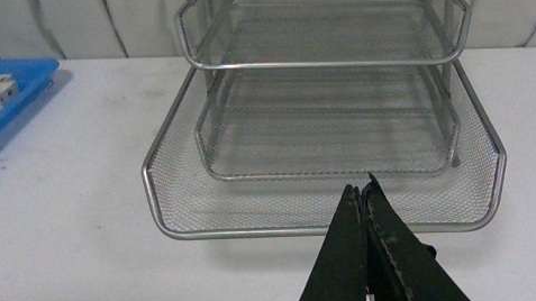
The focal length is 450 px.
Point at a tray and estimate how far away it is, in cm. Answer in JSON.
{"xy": [365, 2], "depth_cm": 69.2}
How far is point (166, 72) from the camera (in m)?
0.698
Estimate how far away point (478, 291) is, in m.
0.365
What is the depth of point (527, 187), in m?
0.469
